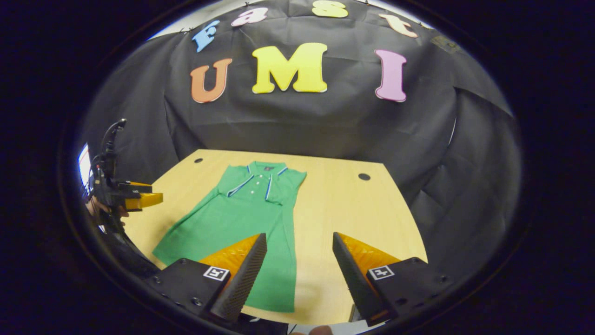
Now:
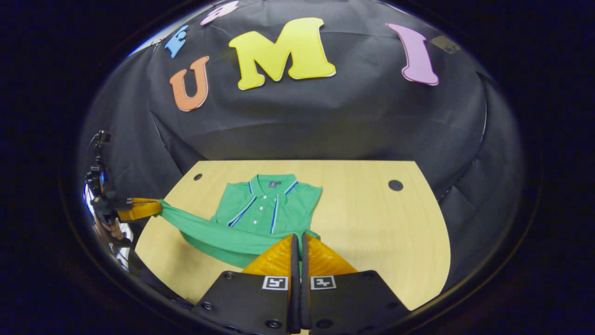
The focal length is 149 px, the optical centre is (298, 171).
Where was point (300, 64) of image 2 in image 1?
[302, 80]
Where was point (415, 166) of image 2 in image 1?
[383, 167]
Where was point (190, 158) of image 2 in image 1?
[190, 146]
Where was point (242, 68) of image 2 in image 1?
[259, 75]
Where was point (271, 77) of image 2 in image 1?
[280, 86]
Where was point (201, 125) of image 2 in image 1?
[211, 117]
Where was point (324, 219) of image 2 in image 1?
[307, 192]
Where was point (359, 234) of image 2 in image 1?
[334, 203]
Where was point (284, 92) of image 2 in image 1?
[287, 99]
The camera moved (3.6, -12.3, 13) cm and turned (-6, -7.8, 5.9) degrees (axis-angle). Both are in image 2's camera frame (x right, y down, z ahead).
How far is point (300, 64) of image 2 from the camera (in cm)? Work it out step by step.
In image 1: (302, 80)
Lens distortion: too large to triangulate
Depth ≈ 35.5 cm
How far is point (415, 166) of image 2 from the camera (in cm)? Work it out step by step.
In image 1: (383, 167)
Lens distortion: too large to triangulate
Depth ≈ 46.3 cm
